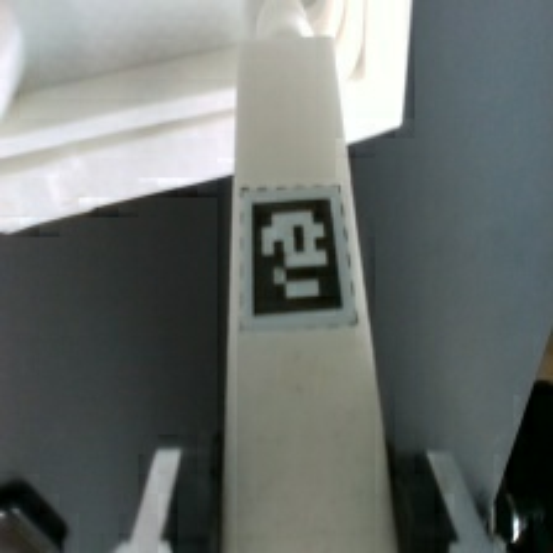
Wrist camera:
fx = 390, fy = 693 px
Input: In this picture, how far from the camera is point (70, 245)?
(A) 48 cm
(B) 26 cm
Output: B
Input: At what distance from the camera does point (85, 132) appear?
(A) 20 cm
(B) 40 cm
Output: A
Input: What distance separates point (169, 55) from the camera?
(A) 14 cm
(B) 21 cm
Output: B
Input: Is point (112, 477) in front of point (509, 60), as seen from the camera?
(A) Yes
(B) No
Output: B
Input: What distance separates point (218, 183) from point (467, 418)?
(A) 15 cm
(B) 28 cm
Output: B
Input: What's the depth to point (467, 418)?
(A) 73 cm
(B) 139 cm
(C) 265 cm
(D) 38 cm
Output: D
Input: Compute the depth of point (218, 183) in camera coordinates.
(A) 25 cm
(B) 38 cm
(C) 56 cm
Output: A
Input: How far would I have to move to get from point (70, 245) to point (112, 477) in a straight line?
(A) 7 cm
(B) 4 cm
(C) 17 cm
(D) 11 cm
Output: C
